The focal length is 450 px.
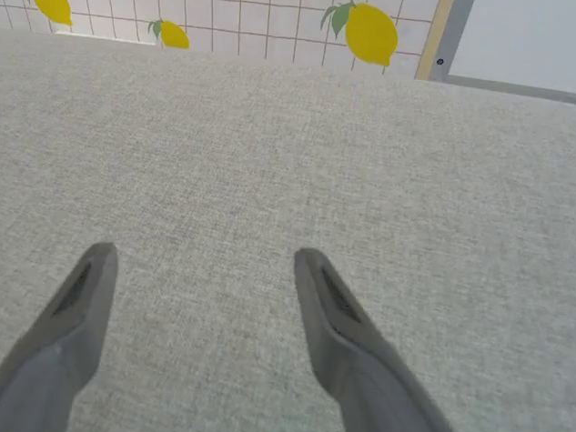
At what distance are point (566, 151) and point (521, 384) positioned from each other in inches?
5.46

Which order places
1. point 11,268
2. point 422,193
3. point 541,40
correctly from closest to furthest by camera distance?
point 11,268 < point 422,193 < point 541,40

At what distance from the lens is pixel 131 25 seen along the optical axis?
0.79m

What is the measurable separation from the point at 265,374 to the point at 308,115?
141 millimetres

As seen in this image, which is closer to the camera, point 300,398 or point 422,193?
point 300,398

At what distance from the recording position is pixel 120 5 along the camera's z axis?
0.77 meters

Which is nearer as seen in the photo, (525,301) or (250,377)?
(250,377)

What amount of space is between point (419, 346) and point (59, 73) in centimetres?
22.6

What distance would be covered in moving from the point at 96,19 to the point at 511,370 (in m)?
0.88

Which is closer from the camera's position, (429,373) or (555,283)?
(429,373)

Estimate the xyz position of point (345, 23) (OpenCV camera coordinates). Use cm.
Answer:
(8.8, -30.2, 73.5)

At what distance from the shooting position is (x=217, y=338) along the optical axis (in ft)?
0.40

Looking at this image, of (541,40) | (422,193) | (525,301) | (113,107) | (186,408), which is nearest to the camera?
(186,408)

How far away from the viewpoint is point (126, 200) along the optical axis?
158 mm

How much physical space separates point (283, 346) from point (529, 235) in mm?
102

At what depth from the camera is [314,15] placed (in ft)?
2.41

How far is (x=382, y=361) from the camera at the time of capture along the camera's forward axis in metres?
0.08

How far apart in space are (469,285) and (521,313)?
1.5 centimetres

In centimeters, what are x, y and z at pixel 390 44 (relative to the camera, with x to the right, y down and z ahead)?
(15.7, -26.8, 74.6)

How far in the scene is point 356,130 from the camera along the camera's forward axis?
0.718 feet

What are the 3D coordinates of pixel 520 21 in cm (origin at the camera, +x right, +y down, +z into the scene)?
(40.1, -34.3, 87.9)

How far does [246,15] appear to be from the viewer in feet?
2.46

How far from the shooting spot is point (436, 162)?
20.5 cm
